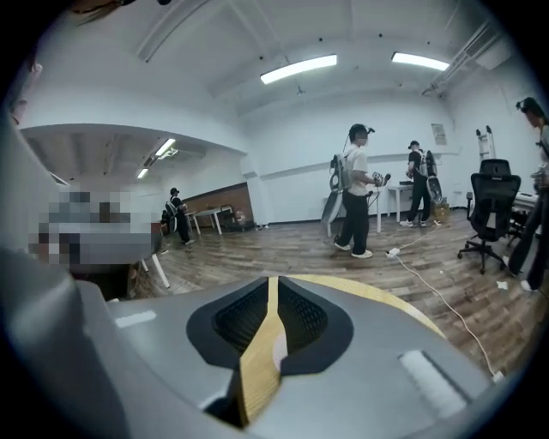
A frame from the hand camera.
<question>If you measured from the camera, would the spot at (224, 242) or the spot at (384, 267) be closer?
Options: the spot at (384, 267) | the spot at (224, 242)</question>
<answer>the spot at (384, 267)</answer>
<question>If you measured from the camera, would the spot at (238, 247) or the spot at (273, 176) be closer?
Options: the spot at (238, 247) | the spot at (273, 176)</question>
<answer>the spot at (238, 247)</answer>
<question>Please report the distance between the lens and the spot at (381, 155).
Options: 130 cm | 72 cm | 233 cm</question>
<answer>233 cm</answer>
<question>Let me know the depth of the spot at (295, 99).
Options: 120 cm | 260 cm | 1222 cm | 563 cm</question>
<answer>260 cm</answer>
